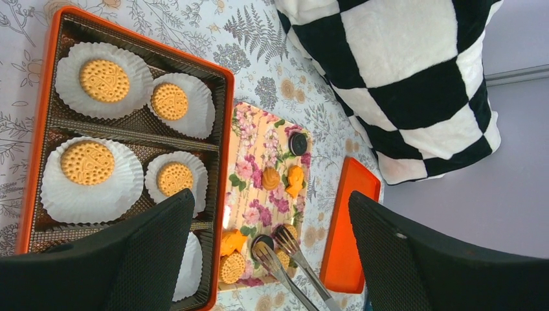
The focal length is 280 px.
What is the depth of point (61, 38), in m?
0.281
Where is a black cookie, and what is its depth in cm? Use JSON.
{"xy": [298, 139], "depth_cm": 55.7}
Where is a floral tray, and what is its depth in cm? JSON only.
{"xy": [259, 208], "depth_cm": 48.9}
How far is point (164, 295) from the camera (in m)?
0.109
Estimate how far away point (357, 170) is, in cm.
74.8
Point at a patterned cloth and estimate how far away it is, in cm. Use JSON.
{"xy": [227, 30], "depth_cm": 45.0}
